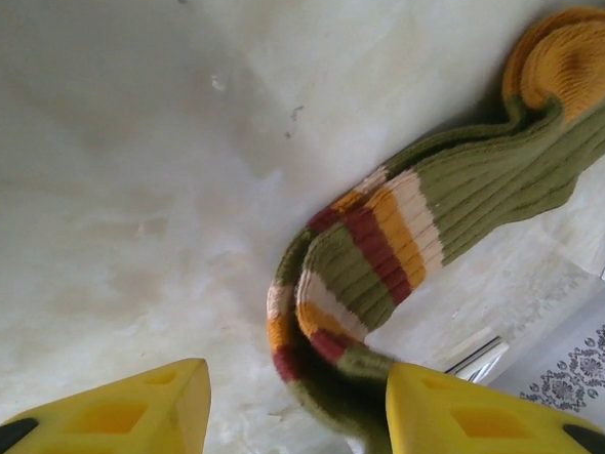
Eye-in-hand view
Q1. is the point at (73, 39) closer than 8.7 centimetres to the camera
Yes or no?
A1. Yes

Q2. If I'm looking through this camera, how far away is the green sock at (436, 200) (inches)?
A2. 5.4

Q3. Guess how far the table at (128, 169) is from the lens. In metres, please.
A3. 0.081

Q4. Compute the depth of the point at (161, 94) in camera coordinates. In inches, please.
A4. 3.0

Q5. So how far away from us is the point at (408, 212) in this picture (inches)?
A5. 5.3

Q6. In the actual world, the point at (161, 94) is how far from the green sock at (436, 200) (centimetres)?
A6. 9.5

